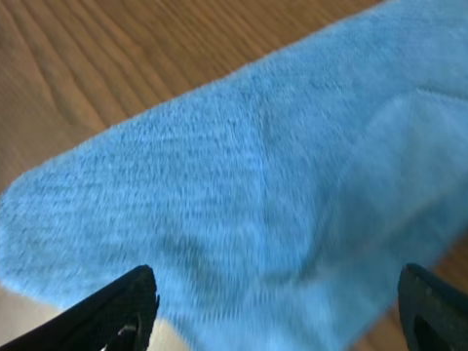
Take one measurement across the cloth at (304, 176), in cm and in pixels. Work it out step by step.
True span ≈ 17.3 cm
Endpoints: (252, 63), (372, 321)
Span in the image = √((372 − 252)² + (321 − 63)²) = 285 px
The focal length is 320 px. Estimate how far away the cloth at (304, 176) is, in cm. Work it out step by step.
Distance = focal length × true span ÷ span in the image = 320 × 17.3 ÷ 285 = 19.4 cm
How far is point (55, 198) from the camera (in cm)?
20.3
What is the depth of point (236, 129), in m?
0.20
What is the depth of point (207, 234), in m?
0.19
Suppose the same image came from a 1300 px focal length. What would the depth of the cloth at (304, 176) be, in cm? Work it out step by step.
Distance = focal length × true span ÷ span in the image = 1300 × 17.3 ÷ 285 = 78.9 cm
